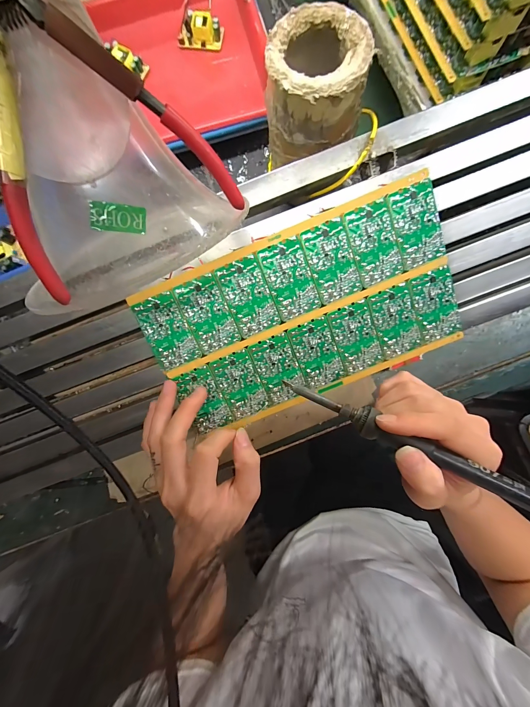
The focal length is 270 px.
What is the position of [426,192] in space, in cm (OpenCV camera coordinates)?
(12.9, -12.9, 21.7)

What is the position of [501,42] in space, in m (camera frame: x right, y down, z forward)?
(0.213, -0.280, 0.243)

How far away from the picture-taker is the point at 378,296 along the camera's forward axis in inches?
9.30

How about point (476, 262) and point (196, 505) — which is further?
point (476, 262)

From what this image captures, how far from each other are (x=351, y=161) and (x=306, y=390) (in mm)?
234

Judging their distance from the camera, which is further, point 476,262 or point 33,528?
point 33,528

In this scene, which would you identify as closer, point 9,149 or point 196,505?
point 9,149

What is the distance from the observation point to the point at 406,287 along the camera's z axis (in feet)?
0.774

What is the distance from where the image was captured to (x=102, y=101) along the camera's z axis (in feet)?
0.444

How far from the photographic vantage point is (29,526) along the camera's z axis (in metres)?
0.365

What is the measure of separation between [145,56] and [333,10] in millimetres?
312

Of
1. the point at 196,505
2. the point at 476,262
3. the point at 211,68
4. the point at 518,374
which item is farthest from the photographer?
the point at 518,374

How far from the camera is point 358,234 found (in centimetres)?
22.2

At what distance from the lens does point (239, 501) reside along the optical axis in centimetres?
23.1

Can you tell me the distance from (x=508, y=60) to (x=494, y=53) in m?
0.021

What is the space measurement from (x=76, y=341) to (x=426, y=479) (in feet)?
1.302

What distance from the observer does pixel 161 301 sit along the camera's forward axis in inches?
8.88

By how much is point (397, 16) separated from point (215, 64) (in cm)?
24.4

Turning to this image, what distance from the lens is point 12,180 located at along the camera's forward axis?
125 mm

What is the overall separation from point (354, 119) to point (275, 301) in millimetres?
221

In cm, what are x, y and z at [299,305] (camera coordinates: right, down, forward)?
(3.0, -4.2, 23.4)

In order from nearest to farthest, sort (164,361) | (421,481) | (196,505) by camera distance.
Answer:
(421,481) → (196,505) → (164,361)

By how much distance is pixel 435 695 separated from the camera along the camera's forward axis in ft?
0.634
